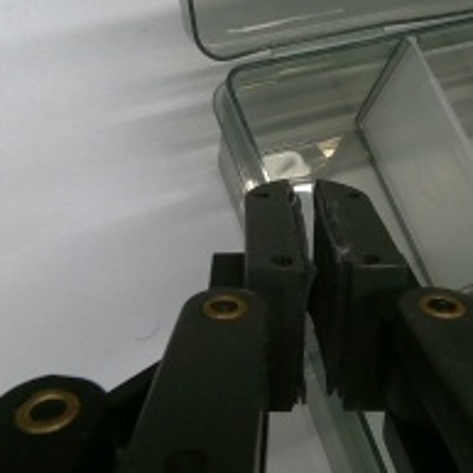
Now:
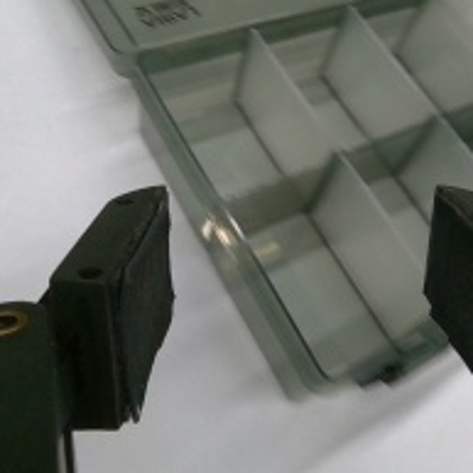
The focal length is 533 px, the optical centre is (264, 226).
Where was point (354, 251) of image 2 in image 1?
out of view
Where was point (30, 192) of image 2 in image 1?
[58, 248]
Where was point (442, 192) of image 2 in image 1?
on the gripper
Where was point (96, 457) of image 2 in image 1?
out of view
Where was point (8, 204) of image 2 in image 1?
[26, 265]
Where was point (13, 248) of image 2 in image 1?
[26, 336]
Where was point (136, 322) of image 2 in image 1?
on the gripper
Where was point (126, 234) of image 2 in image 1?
on the gripper
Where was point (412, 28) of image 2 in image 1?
out of view
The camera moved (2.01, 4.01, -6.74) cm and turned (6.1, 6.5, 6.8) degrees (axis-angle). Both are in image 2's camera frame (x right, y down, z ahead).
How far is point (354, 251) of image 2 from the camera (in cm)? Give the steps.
Match in image 1: out of view, so can't triangulate
Depth ≈ 19.9 cm
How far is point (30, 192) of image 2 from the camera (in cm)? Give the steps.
Match in image 1: (58, 248)
Lens distortion: small
Without the rotation = (58, 248) rotated by (-6.1, -6.5, -6.8) degrees = (-10, 338)
Parallax in y = 338 - 192 = 146 px
Pixels from centre = 338 - 226 = 112 px
Depth = (focal length · move down - pixels from centre · move ahead) / parallax = (533 · 4.01 - 112 · (-6.74)) / 146 = (2137.33 - (-754.88)) / 146 = 2892.21 / 146 = 19.8 cm
